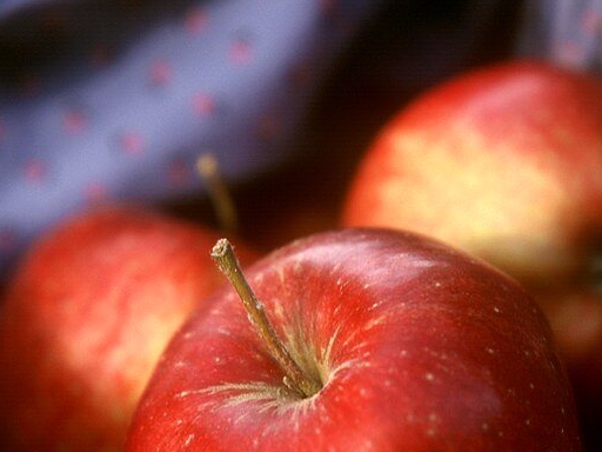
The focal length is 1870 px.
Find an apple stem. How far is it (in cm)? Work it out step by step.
Position in the image: (263, 324)
Edge pixels: (216, 244), (309, 397)
Span in pixels = √((309 - 216)² + (397 - 244)²) = 179 px
Actual span ≈ 2.8 cm
Depth = focal length · actual span / span in pixels = 1870 · 2.8 / 179 = 29.3 cm
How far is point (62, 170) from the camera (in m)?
0.381
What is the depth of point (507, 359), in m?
0.282
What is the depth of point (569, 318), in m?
0.342
